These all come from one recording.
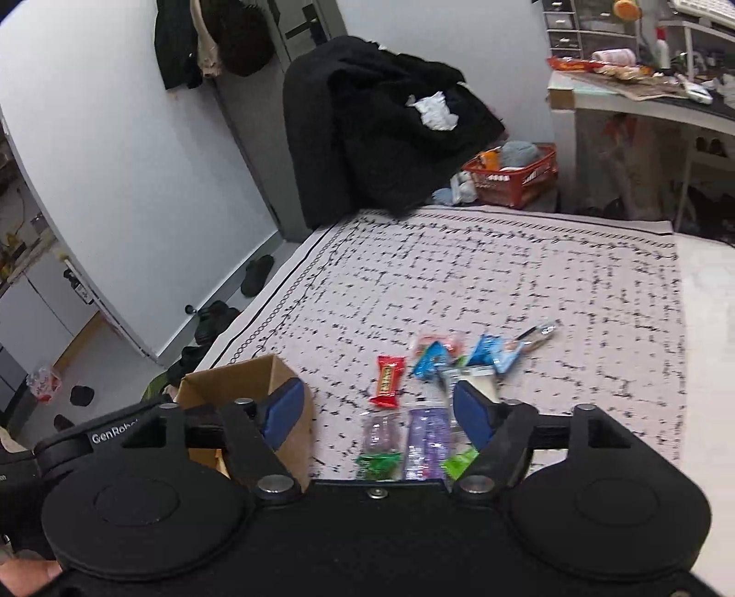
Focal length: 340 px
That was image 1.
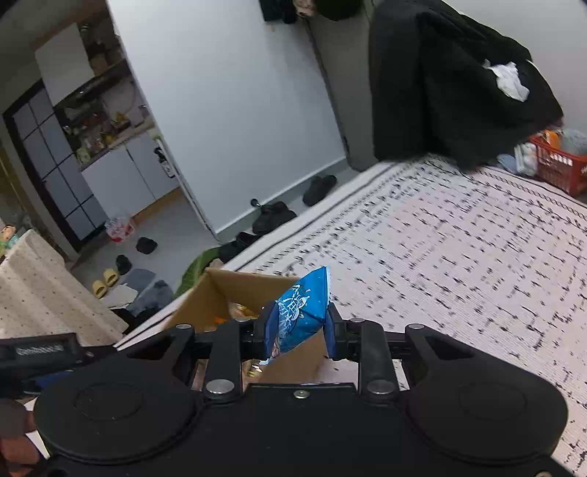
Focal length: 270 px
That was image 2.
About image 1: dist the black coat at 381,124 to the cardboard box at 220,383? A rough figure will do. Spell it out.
five hundred twenty-eight millimetres

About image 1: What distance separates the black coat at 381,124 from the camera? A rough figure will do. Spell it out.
five hundred ninety-three millimetres

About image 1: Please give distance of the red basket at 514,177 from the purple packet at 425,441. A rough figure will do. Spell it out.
four hundred sixty-six millimetres

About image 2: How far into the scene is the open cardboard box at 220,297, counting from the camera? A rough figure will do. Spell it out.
three hundred forty-two millimetres

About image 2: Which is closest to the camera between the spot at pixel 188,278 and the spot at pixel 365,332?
the spot at pixel 365,332

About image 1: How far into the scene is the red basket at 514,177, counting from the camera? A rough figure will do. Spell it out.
five hundred thirty-eight millimetres

